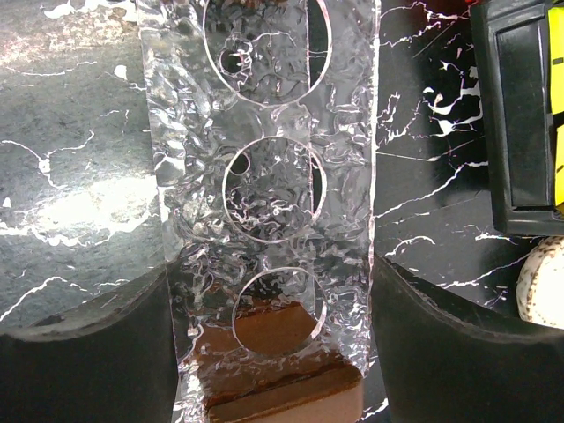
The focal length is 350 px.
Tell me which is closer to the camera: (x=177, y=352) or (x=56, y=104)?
(x=177, y=352)

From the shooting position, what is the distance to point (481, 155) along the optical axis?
211mm

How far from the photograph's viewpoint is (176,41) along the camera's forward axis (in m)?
0.105

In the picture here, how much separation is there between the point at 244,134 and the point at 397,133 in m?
0.117

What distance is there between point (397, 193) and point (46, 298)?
0.202 m

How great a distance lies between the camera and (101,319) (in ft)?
0.252

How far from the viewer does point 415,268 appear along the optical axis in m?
0.222

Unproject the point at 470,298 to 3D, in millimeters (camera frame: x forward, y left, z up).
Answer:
(238, -128, -58)

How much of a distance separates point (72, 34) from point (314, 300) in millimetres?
156

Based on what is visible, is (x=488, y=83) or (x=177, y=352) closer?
(x=177, y=352)

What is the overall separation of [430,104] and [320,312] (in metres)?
0.138

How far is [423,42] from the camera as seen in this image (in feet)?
0.612

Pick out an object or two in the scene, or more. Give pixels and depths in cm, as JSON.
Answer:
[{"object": "brown block", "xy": [282, 389], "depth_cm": 13.1}]

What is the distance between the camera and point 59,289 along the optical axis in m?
0.179

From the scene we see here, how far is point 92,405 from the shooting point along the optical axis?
2.73 inches

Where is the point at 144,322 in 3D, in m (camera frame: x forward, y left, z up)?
(0.092, 0.038, -0.029)

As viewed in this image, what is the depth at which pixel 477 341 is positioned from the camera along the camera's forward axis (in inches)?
2.48

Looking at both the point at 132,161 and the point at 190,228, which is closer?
the point at 190,228
